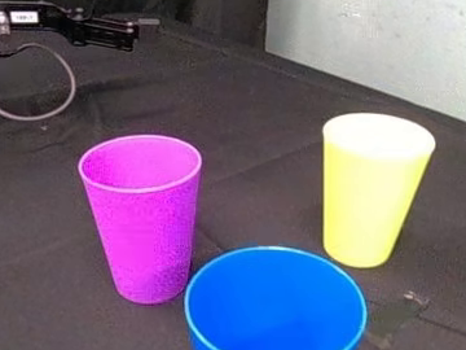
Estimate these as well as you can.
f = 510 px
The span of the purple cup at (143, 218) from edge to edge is 55 mm.
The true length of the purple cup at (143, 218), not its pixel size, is 96 mm.
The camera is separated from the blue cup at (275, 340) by 230 mm.
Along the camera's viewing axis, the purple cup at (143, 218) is 252 mm out.
